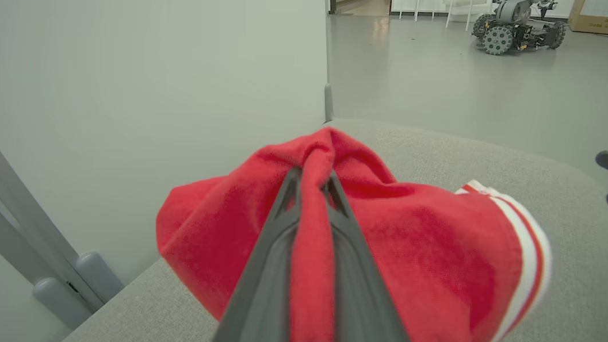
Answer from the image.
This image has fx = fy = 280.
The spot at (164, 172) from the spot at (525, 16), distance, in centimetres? approximately 315.7 cm
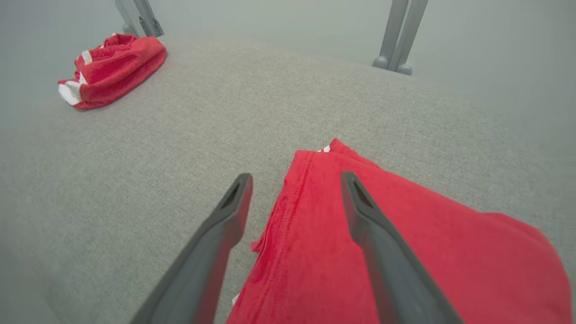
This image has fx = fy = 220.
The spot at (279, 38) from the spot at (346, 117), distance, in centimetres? approximately 60.7 cm
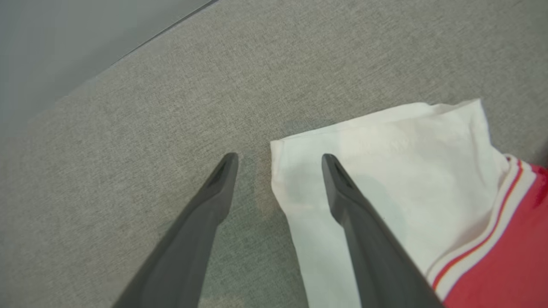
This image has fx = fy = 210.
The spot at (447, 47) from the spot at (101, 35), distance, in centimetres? approximately 53.7 cm
